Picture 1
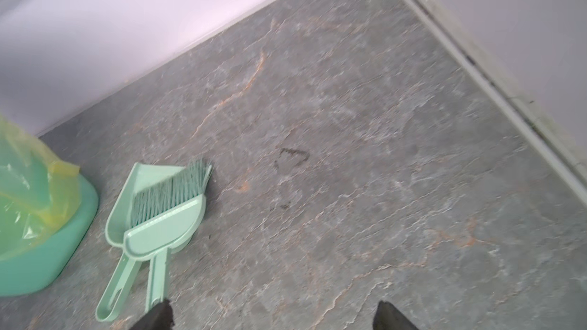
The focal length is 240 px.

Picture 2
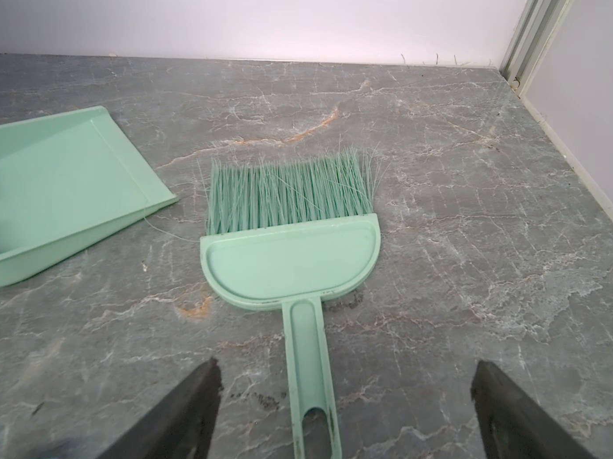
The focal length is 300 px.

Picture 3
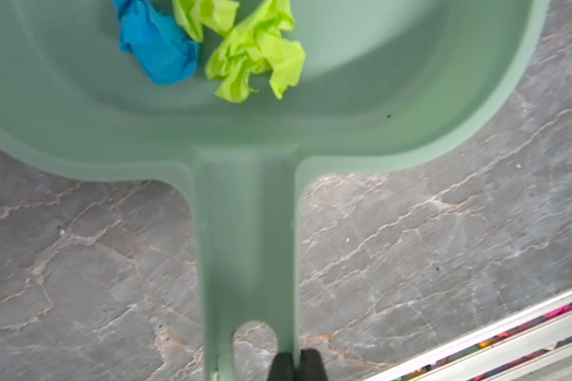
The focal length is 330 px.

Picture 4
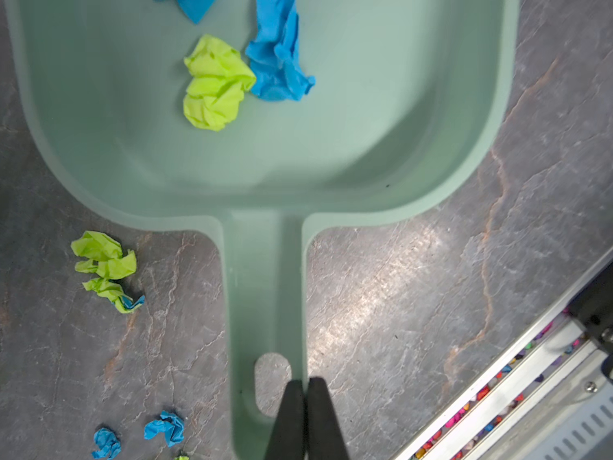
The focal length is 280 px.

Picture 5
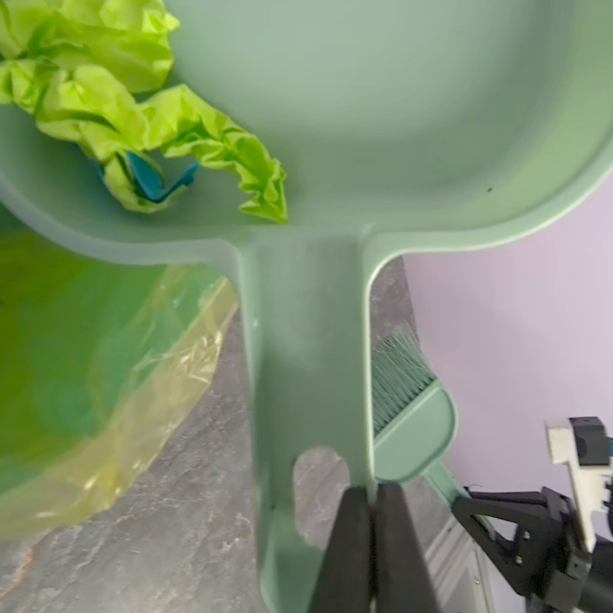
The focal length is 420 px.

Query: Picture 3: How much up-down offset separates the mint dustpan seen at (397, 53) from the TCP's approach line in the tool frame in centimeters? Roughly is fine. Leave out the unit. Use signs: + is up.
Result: 8
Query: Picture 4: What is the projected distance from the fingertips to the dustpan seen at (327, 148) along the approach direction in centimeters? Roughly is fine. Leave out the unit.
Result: 6
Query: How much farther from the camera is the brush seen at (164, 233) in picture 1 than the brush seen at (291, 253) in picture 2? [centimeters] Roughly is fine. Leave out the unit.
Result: 11
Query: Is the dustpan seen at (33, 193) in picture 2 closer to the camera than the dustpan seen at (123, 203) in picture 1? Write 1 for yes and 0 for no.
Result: 1
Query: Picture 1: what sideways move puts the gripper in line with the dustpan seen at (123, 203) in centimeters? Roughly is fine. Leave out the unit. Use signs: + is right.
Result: -23
